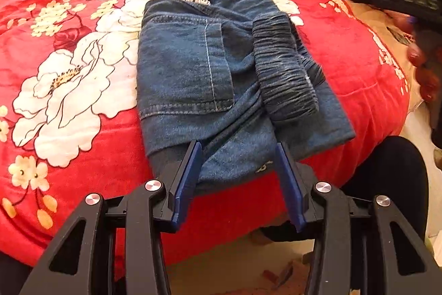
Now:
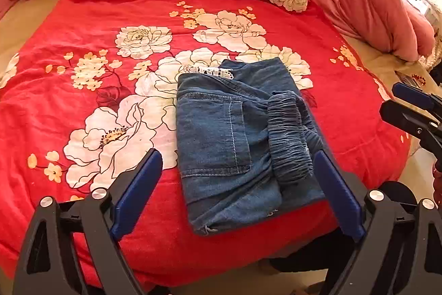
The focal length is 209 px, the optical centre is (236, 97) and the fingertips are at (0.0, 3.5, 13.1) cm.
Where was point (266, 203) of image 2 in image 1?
[256, 152]
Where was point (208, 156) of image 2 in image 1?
[175, 86]
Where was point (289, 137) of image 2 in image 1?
[283, 60]
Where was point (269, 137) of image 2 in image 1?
[257, 61]
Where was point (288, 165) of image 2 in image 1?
[284, 95]
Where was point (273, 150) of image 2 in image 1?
[262, 77]
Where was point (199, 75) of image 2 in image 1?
[169, 0]
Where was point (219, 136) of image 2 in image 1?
[190, 61]
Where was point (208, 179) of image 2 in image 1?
[176, 119]
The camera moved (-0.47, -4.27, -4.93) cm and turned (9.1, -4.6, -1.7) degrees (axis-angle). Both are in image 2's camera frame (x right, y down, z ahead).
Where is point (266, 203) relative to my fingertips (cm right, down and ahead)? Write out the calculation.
In image 1: (256, 152)
Lens distortion: too large to triangulate
Depth: about 16.6 cm
Right of the camera: about 2.6 cm
Down from the camera: about 9.3 cm
Offset = (right, down, depth) - fingertips = (2.6, 9.3, 16.6) - (0.0, 3.5, 13.1) = (2.6, 5.8, 3.5) cm
Would the fingertips close on that exact spot? no
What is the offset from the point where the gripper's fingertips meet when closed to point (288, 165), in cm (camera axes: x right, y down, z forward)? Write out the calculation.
In image 1: (284, 95)
Lens distortion: too large to triangulate
Depth: about 18.0 cm
Right of the camera: about 4.8 cm
Down from the camera: about 6.2 cm
Offset = (right, down, depth) - fingertips = (4.8, 6.2, 18.0) - (0.0, 3.5, 13.1) = (4.8, 2.7, 4.9) cm
Would the fingertips close on that exact spot? no
